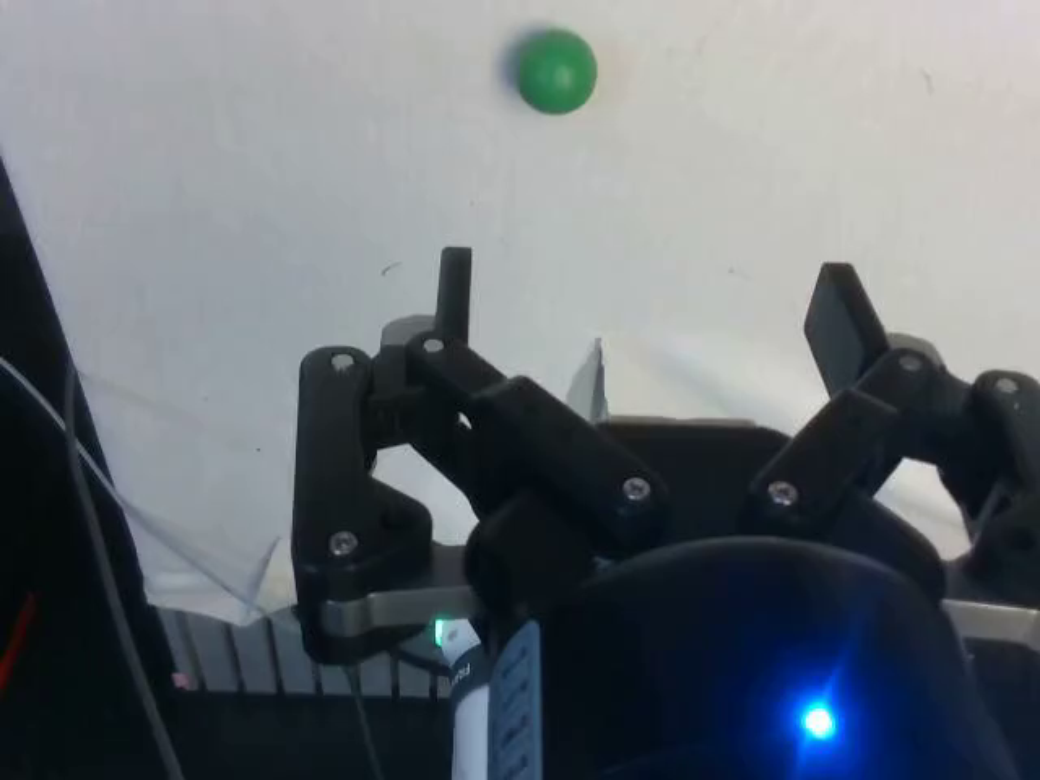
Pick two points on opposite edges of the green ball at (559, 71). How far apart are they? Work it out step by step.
Real span ~ 4.1 cm
Edges: (519, 71), (597, 71)
Span in the image = 597 - 519 = 78 px
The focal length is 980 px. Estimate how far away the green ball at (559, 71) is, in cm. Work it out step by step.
Depth = focal length * real span / span in the image = 980 * 4.1 / 78 = 51.5 cm
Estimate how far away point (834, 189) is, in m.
0.608
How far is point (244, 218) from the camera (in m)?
0.625
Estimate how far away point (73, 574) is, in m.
0.900
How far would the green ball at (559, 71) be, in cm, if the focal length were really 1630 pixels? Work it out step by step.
Depth = focal length * real span / span in the image = 1630 * 4.1 / 78 = 85.7 cm
